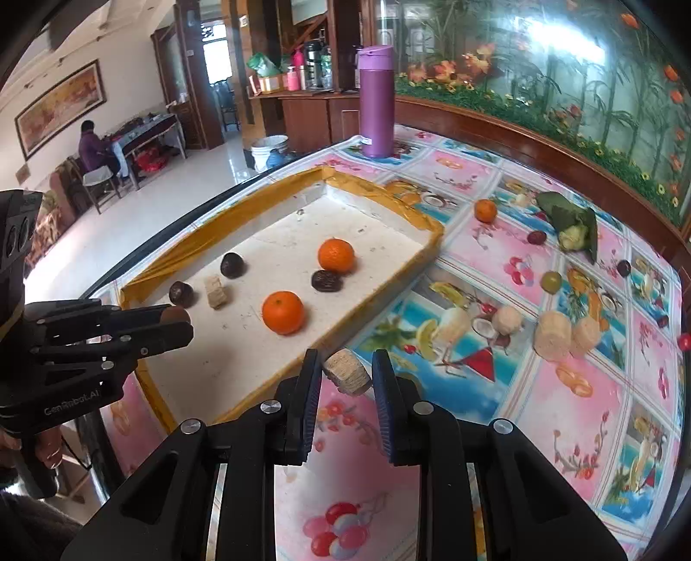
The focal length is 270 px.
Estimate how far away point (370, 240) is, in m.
0.285
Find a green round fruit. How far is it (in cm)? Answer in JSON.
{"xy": [550, 281], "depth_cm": 21.9}
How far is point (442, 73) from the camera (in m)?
0.869
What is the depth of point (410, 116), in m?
1.097
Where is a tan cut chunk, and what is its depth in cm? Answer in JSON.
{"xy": [348, 376], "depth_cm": 11.2}
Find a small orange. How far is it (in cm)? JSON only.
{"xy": [485, 210], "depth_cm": 29.4}
